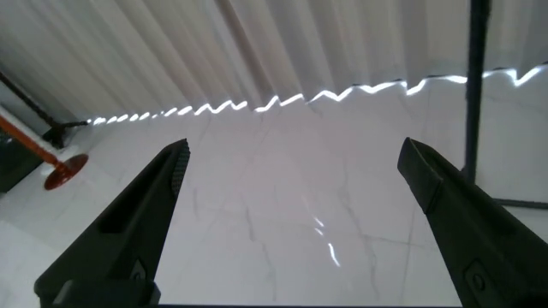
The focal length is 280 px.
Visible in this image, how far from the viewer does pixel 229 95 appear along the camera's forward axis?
1755 mm

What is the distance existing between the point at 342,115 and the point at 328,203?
1.574 feet

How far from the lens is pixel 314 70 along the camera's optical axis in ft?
4.640

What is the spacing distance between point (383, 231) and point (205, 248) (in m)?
0.696

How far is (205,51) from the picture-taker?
1.576 m

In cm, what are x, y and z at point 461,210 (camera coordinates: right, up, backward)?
(10.6, -3.1, -15.2)

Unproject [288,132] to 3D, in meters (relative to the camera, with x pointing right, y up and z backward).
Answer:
(0.096, 0.120, -1.435)

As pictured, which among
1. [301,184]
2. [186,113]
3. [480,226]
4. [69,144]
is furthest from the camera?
[69,144]

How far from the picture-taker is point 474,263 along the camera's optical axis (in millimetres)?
139

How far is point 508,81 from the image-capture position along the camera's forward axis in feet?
3.534

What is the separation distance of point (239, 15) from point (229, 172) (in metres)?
0.759

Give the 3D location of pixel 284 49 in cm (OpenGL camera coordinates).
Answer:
(7.4, 51.6, -134.9)

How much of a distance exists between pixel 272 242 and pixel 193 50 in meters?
1.170

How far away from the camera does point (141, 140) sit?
78.19 inches

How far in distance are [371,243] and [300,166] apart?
46.6 centimetres

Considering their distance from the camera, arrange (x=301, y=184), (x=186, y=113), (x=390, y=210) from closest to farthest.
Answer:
(x=390, y=210) → (x=301, y=184) → (x=186, y=113)

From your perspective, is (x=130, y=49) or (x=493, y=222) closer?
(x=493, y=222)

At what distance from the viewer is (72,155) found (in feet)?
7.532

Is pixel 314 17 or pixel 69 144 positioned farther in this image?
pixel 69 144

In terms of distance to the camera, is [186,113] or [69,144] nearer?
[186,113]

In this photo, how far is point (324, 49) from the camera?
4.255 ft

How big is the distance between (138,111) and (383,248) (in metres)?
2.076

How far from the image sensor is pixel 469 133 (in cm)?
61.5
